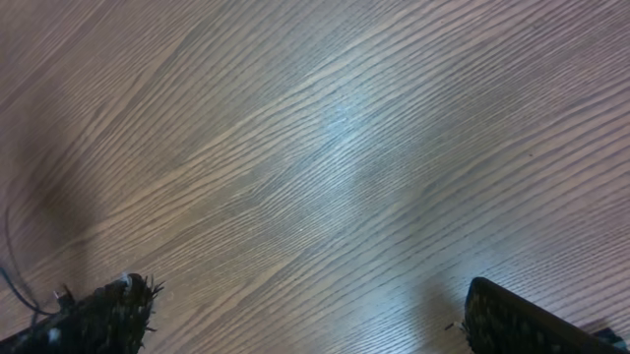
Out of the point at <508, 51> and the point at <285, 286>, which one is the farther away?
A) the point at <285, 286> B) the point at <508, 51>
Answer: A) the point at <285, 286>
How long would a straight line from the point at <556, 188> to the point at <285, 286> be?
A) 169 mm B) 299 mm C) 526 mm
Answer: B) 299 mm
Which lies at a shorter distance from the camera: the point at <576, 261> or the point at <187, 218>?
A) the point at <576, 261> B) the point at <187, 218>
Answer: A) the point at <576, 261>
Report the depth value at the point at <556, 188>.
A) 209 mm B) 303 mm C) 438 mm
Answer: B) 303 mm
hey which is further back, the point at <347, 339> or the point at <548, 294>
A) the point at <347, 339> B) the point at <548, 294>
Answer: A) the point at <347, 339>
